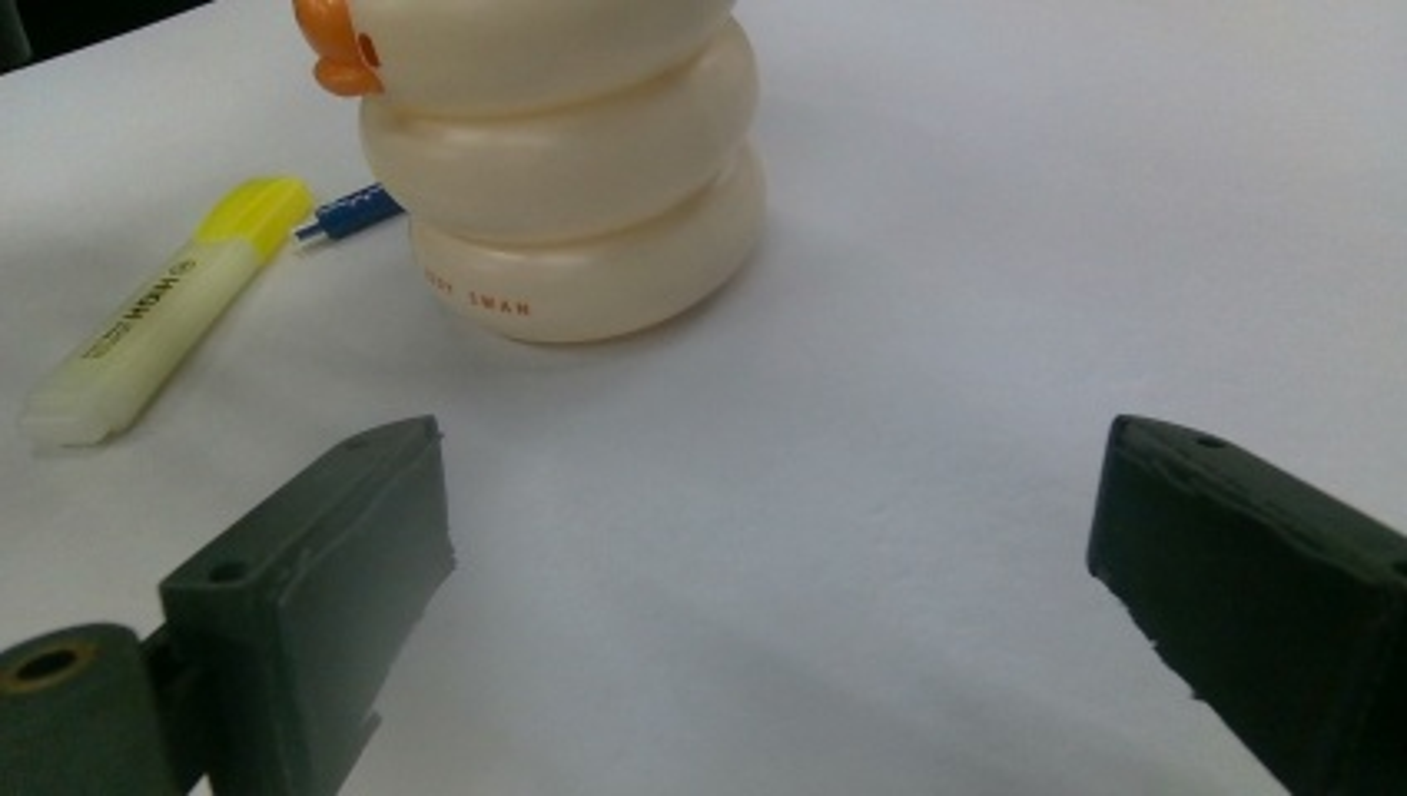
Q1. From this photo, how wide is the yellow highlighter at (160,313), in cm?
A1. 2.3 cm or so.

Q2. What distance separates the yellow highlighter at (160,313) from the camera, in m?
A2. 0.207 m or so.

